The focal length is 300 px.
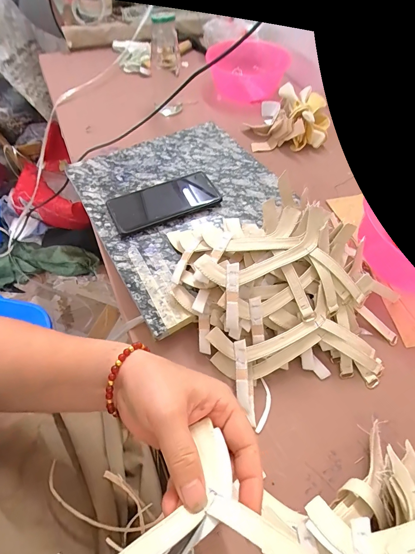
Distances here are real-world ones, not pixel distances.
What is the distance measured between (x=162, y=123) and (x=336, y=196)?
0.40 m

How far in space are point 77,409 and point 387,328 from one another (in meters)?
0.37

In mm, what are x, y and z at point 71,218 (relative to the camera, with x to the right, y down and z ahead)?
(-443, -191, 988)

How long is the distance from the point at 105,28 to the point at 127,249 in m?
0.72

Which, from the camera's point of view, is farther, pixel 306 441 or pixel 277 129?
pixel 277 129

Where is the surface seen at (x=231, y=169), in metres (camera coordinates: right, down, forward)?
(0.040, -0.181, 0.515)

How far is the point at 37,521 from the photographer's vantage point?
0.27 m

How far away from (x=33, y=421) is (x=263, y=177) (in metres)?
0.47

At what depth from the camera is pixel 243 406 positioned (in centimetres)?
32.9

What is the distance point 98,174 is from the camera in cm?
49.5

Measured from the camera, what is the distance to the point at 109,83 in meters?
0.75

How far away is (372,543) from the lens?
0.759ft

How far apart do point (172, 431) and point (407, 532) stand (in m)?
0.20

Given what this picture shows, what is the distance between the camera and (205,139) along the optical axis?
55.9 centimetres

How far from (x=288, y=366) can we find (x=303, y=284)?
0.325 ft

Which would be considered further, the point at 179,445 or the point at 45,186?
the point at 45,186

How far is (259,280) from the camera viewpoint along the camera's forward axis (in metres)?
0.35

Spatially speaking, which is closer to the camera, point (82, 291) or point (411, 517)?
point (411, 517)

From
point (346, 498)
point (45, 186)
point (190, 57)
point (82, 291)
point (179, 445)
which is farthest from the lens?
point (82, 291)

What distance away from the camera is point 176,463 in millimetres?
193

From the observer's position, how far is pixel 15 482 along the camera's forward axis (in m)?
0.29

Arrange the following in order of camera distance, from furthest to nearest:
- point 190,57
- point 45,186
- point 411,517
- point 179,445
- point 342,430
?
point 45,186
point 190,57
point 342,430
point 411,517
point 179,445

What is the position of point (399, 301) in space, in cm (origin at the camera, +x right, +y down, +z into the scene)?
(26.1, 3.4, 41.3)
